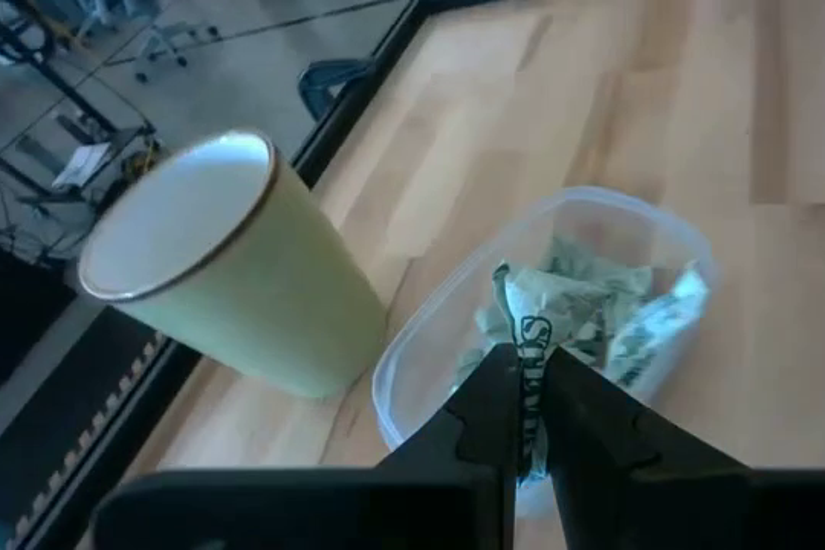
Width across the cup, please.
8.9 centimetres
I'd like the distance from the camera to the cup.
18.1 centimetres
